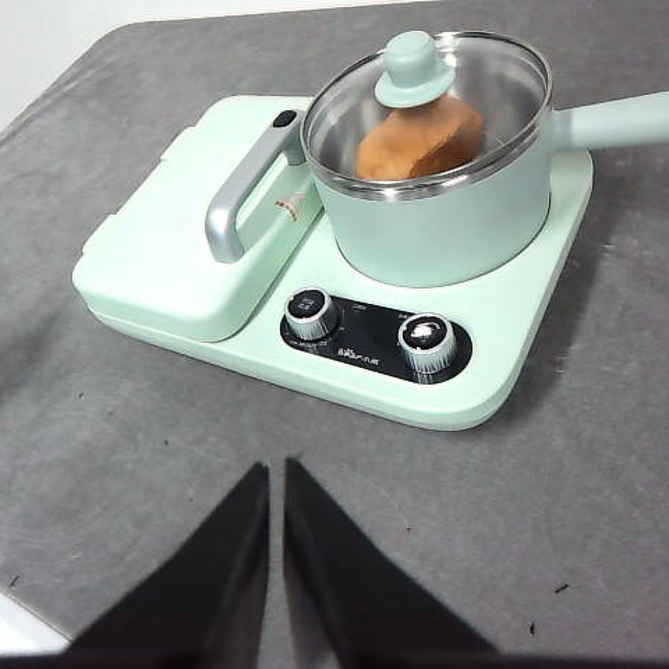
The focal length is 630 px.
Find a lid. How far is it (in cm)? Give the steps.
Position in the image: (499, 75)
Opposite edges: (306, 152), (548, 71)
Size in pixels = √((548 − 306)² + (152 − 71)²) = 255 px
Actual size ≈ 15.4 cm
Depth = focal length × actual size ÷ size in pixels = 630 × 15.4 ÷ 255 = 38.0 cm
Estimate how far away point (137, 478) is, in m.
0.48
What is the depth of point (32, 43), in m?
1.26
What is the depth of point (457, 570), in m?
0.36
